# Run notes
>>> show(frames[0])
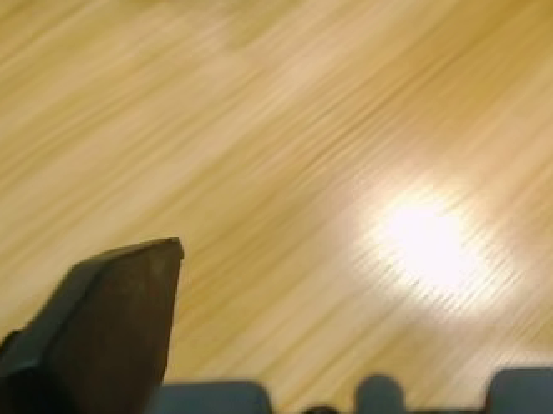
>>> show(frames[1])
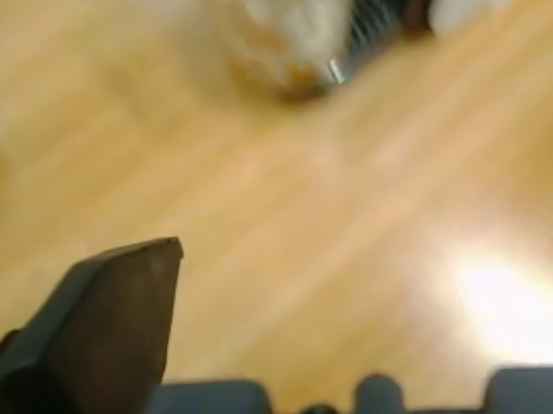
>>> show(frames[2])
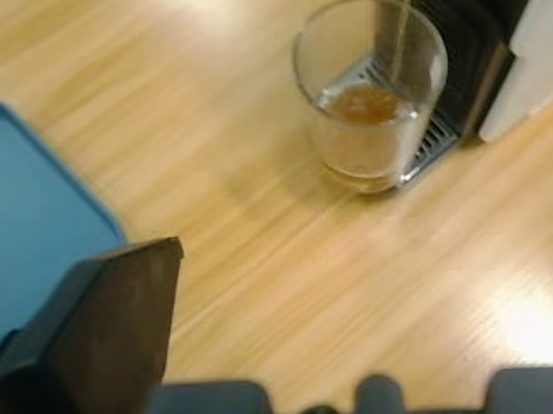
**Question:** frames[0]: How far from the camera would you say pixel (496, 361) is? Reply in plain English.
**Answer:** That's 255 millimetres.

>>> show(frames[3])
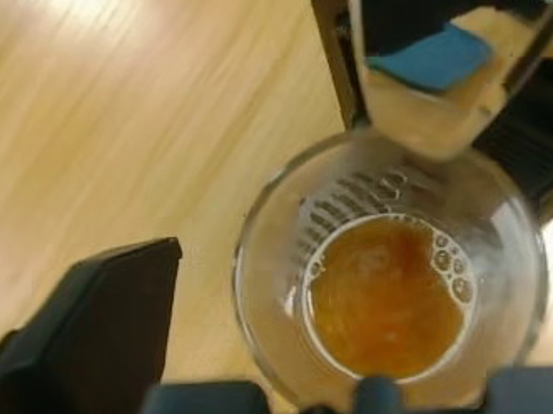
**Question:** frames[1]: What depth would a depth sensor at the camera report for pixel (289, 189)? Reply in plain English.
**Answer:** Roughly 265 millimetres.

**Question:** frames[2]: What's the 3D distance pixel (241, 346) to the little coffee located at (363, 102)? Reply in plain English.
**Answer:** Best guess: 166 millimetres.

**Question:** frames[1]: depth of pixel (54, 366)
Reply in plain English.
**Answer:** That's 78 millimetres.

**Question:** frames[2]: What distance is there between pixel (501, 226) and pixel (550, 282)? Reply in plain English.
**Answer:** About 49 millimetres apart.

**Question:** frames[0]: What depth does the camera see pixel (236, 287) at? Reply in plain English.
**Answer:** 255 millimetres or so.

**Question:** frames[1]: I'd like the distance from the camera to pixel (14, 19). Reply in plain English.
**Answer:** About 296 millimetres from the camera.

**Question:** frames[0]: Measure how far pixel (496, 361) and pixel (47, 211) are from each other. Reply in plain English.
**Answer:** Roughly 243 millimetres in a straight line.

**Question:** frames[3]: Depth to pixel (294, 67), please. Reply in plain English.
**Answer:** Roughly 251 millimetres from the viewpoint.

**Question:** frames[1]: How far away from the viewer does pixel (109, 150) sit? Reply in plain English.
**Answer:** Depth: 274 millimetres.

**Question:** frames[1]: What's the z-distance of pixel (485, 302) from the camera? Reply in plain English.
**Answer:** Approximately 242 millimetres.

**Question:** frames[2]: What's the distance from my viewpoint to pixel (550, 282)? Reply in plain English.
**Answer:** 295 millimetres, roughly.

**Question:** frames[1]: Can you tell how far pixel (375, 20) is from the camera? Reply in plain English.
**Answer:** I'd estimate 260 millimetres.

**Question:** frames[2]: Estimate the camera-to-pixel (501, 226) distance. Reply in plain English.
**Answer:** Roughly 313 millimetres from the viewpoint.

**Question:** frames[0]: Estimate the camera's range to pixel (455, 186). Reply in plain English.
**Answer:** I'd say 275 millimetres.

